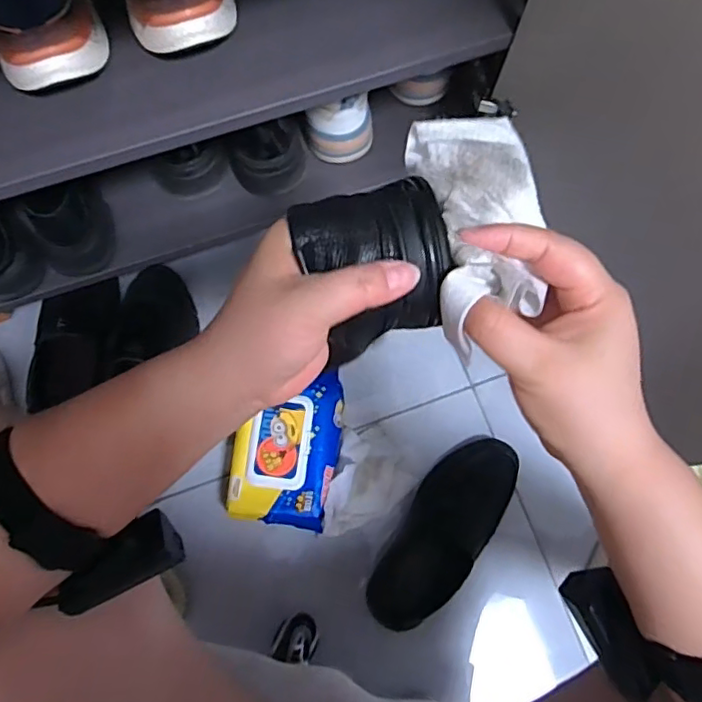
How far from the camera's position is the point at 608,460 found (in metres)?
0.27

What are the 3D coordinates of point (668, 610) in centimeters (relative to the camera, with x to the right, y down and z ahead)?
(14.5, 11.9, 27.2)

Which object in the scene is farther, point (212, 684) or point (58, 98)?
point (58, 98)

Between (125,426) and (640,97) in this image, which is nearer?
(125,426)

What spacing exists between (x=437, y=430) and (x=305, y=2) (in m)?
0.52

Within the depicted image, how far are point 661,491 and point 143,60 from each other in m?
0.53

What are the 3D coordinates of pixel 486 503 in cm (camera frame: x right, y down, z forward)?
(16.3, 18.4, 71.9)

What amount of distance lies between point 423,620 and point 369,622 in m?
0.07

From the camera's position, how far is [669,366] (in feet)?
1.91

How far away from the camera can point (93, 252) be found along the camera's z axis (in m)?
0.69

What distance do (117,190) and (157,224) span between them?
0.06 meters

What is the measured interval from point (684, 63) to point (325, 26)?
0.32 metres

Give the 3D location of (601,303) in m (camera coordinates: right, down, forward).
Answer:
(0.115, -0.022, 0.274)

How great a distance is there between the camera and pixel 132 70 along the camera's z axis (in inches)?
20.82

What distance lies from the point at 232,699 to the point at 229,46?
1.823 feet

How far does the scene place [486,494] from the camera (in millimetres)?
720

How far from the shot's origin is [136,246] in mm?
707

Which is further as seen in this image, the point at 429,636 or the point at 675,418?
the point at 429,636

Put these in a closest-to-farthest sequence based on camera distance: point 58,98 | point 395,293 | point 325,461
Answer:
point 395,293, point 58,98, point 325,461

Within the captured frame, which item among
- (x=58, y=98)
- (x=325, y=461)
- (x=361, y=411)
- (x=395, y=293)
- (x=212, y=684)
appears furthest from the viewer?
(x=361, y=411)

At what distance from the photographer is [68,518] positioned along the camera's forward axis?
0.29 meters

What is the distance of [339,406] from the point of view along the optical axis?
745mm

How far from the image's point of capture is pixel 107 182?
68.0 cm
